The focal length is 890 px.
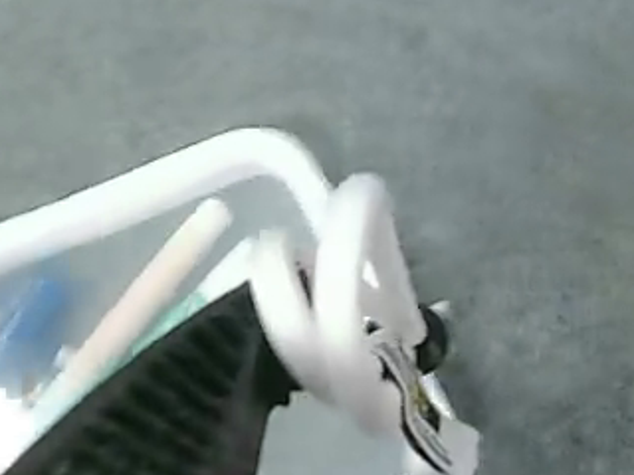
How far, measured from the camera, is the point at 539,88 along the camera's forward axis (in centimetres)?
32.0

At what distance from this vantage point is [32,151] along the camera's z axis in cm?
31.0

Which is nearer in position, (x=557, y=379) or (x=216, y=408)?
(x=216, y=408)

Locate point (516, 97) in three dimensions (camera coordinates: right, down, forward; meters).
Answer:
(0.073, -0.051, 0.319)

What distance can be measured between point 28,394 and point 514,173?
0.571 feet

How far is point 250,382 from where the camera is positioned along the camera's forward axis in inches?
4.41

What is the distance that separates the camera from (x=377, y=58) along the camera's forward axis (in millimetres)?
322

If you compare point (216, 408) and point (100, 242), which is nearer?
point (216, 408)

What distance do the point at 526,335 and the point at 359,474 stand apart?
0.231 ft

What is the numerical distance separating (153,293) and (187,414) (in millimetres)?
194

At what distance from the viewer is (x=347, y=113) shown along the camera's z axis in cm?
31.5

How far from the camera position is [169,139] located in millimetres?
312

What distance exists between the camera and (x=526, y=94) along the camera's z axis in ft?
1.047

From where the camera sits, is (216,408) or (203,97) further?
(203,97)

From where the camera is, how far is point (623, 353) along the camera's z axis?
0.295 m

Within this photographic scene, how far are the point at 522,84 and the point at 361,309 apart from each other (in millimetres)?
219

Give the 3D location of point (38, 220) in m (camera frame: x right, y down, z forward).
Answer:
(-0.091, -0.006, 0.304)

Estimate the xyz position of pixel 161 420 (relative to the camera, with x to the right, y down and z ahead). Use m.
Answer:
(-0.017, 0.020, 0.103)

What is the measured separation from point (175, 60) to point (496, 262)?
0.134 m

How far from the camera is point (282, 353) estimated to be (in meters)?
0.121
